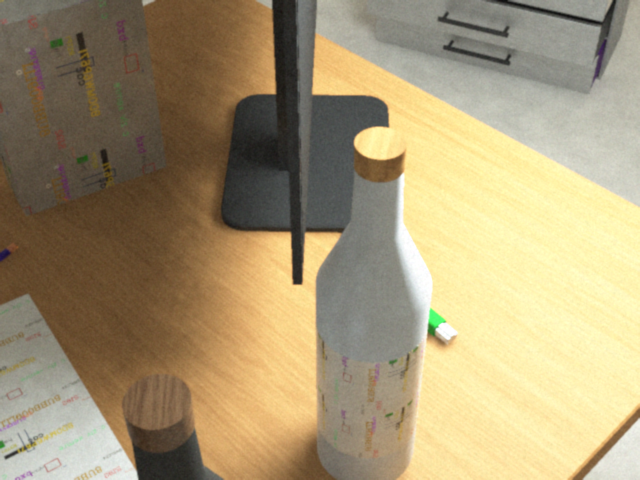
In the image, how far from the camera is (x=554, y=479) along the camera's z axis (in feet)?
2.408

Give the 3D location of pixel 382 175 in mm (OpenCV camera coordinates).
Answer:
(36, -37, 546)

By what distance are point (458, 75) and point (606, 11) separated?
14.20 inches

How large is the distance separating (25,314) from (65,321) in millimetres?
38

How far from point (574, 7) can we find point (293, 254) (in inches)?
55.86

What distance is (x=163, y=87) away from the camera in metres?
1.111

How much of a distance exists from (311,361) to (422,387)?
96mm

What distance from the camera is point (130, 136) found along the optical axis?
3.142ft

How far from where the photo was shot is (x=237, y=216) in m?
0.936

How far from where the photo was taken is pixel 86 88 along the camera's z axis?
897mm

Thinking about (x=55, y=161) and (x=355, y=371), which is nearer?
(x=355, y=371)

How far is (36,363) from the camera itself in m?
0.817

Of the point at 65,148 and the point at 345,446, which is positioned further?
the point at 65,148

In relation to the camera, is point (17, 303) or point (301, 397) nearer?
point (301, 397)

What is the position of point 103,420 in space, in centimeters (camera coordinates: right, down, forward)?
(-17.5, 14.6, 77.4)

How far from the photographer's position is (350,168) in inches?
38.91

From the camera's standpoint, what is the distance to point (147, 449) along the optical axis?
1.371 ft
